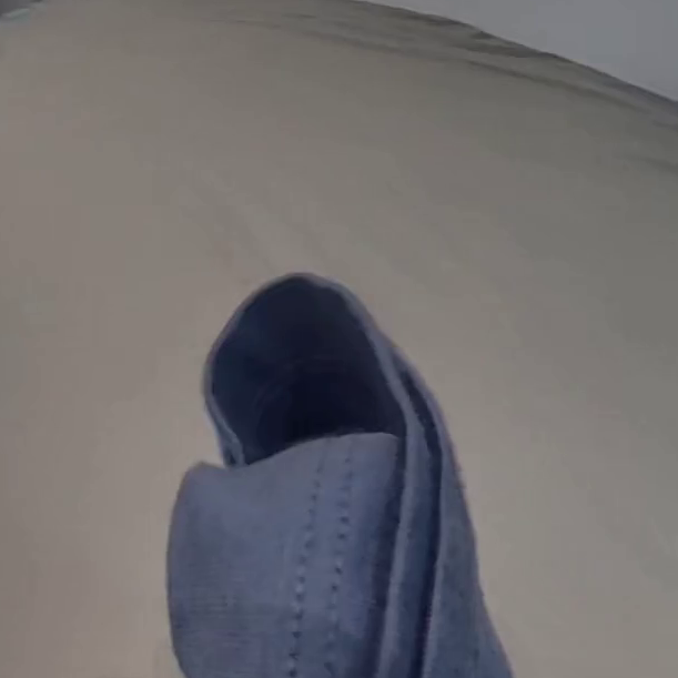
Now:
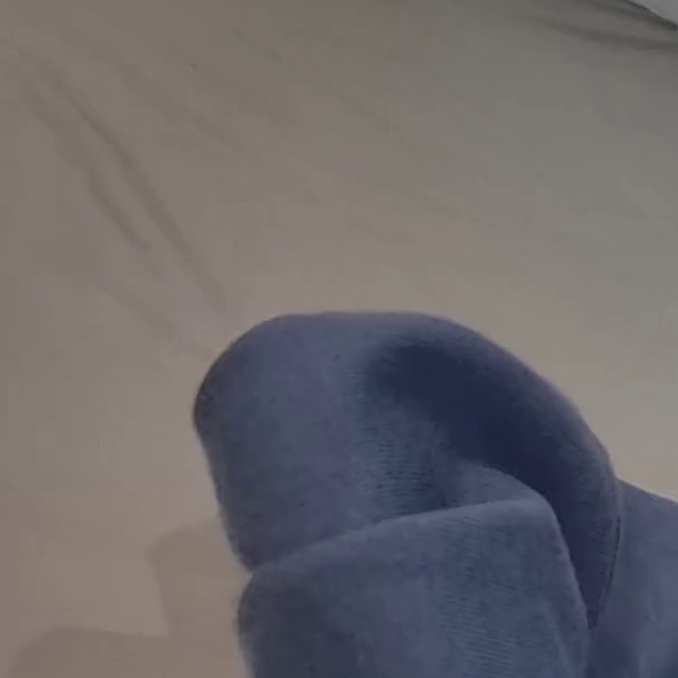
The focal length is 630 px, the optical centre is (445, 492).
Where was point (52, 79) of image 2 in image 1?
[225, 229]
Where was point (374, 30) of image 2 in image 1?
[496, 184]
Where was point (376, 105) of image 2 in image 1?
[501, 275]
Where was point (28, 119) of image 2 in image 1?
[209, 271]
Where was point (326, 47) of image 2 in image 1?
[456, 205]
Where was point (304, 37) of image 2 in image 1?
[437, 194]
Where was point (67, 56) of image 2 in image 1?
[234, 203]
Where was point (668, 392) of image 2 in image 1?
out of view
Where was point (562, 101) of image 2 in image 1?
[658, 258]
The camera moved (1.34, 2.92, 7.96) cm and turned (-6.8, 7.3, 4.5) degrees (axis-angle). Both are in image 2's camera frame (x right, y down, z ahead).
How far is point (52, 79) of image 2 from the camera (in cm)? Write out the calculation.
Same point in image 1: (225, 229)
Lens distortion: too large to triangulate
Depth ≈ 27.0 cm
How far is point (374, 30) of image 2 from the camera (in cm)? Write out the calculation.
Same point in image 1: (496, 184)
Lens distortion: too large to triangulate
Depth ≈ 42.9 cm
